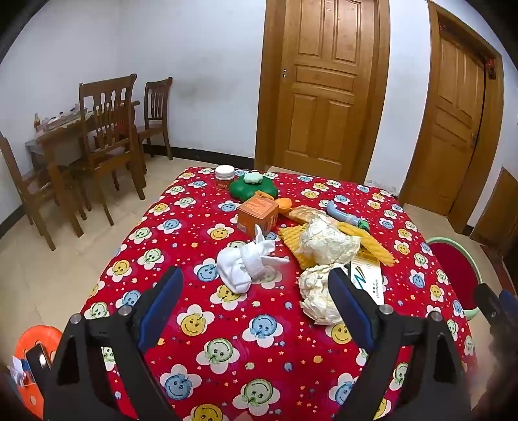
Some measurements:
Hauling the white tissue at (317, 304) over to the white-lidded jar, which side of the white tissue is the leading side, left or right? -> left
If a point cloud filter discards everything nearer than a cutoff distance, which of the white-lidded jar or the white tissue could survive while the other is cut? -> the white-lidded jar
Suppose the robot spins its wrist half a turn around the camera's viewing axis. Would the white tissue then appear left or right of the white-lidded jar? -> left
If a sonar at the camera pinged, whose echo would come back first, the white-lidded jar or the white tissue? -> the white tissue
